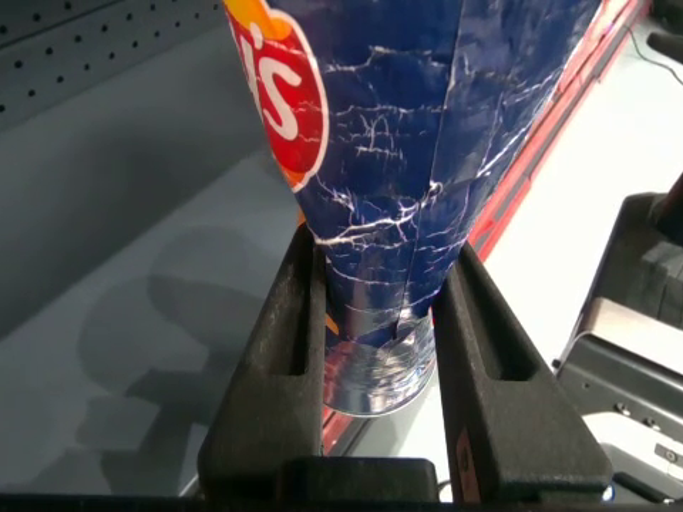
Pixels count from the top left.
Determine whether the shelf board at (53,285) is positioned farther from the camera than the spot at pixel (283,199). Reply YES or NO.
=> NO
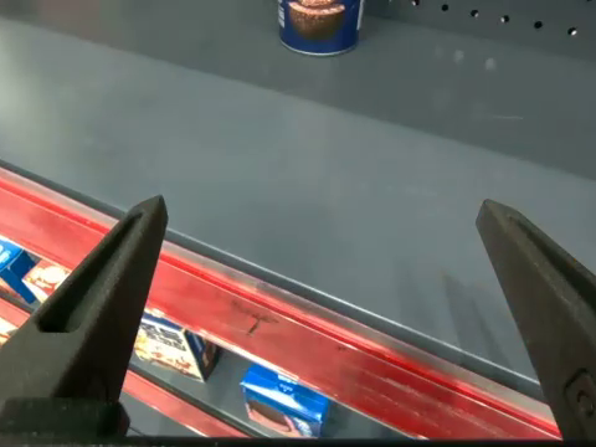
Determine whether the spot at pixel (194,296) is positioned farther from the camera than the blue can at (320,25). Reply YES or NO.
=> NO
